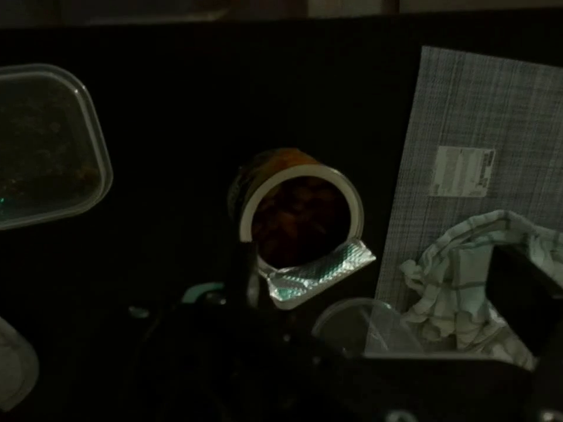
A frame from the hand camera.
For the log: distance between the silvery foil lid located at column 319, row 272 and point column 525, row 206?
Just about 24.8 centimeters.

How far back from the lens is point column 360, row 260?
It's roughly 28.8 centimeters from the lens.

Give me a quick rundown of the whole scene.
A dim view of a dark surface with an open round tub near the middle, its foil cover peeled back and dark reddish-brown contents inside. A clear-rimmed container is partly in view at left, and a grey mat with a label and a checked cloth is at right. Dark gripper parts block some of the bottom of the frame.

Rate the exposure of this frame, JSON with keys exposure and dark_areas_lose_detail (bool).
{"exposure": "underexposed", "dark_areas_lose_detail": true}

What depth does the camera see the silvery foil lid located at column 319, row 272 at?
It's about 28.3 centimeters away.

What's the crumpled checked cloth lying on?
It's lying on the grey woven-look mat on the right side.

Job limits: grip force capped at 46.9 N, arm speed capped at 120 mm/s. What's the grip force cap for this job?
The grip force is capped at 46.9 N.

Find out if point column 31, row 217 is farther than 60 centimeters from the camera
No

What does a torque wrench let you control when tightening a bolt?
The tightening torque applied

